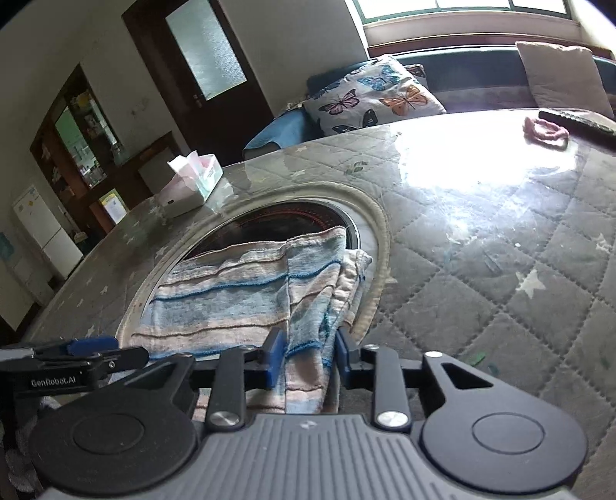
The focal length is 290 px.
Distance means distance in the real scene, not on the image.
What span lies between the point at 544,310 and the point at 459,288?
60mm

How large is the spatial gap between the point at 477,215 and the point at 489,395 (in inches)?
7.53

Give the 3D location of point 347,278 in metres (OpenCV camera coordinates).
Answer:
(0.024, 0.008, 0.178)

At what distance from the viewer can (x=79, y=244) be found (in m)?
3.38

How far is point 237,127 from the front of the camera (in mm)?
2117

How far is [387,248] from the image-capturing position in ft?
0.72

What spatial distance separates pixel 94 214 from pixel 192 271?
2.74 m

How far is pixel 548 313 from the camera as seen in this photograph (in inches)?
4.86

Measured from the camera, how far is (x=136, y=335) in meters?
0.23

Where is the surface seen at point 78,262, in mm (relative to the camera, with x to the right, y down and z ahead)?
(-3344, -55, 3186)

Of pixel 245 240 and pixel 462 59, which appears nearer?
pixel 245 240

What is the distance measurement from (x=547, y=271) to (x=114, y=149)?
3166 mm

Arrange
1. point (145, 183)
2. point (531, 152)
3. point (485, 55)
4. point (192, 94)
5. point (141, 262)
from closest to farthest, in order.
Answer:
point (531, 152)
point (141, 262)
point (485, 55)
point (192, 94)
point (145, 183)

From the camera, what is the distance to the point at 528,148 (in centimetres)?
24.9

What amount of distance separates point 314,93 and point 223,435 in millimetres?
1851

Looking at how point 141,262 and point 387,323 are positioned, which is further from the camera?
point 141,262

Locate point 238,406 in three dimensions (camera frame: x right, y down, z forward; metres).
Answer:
(-0.016, 0.033, 0.060)

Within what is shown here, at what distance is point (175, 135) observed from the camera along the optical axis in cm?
214.8

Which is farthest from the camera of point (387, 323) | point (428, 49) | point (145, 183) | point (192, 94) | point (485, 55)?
point (145, 183)

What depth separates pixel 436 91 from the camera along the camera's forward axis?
51.29 inches

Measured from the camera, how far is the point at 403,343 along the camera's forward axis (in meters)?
0.15

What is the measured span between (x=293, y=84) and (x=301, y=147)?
1.54 metres

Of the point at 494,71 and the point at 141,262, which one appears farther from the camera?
the point at 494,71
